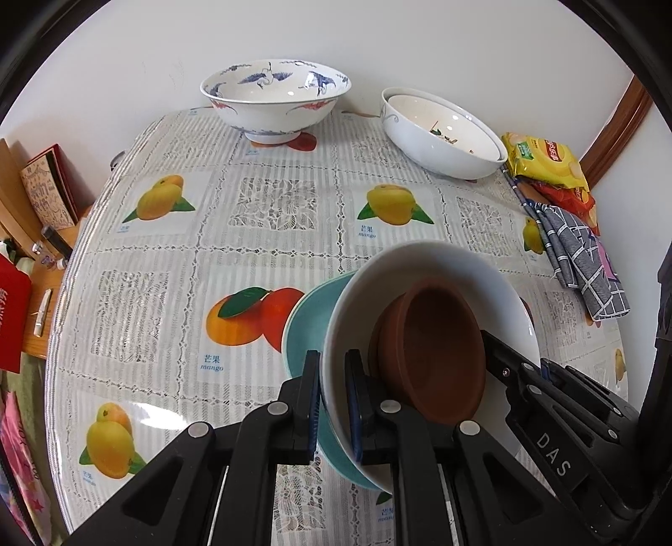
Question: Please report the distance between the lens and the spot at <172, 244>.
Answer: Roughly 19.9 cm

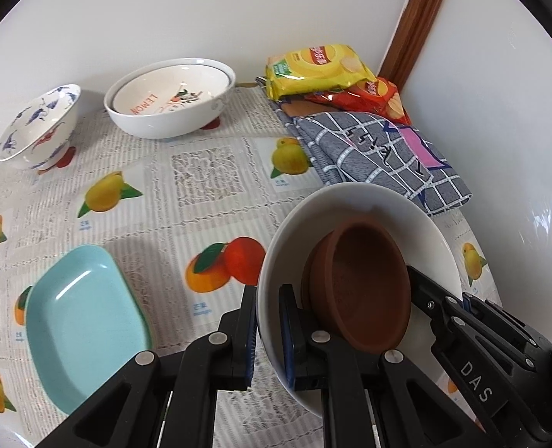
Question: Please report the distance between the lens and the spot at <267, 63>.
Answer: Roughly 37.8 cm

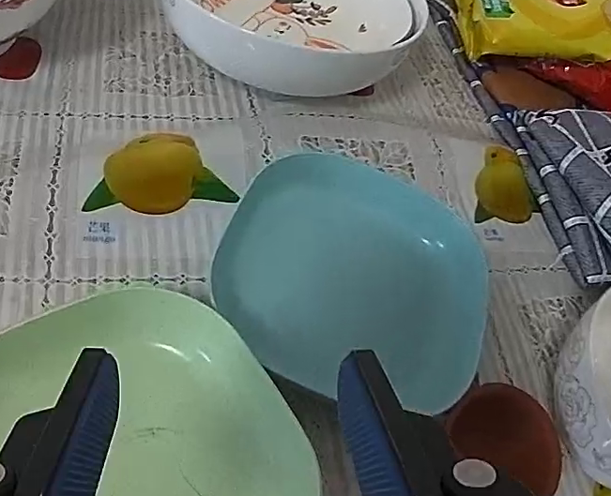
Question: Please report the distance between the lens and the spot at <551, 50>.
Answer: Roughly 44.6 cm

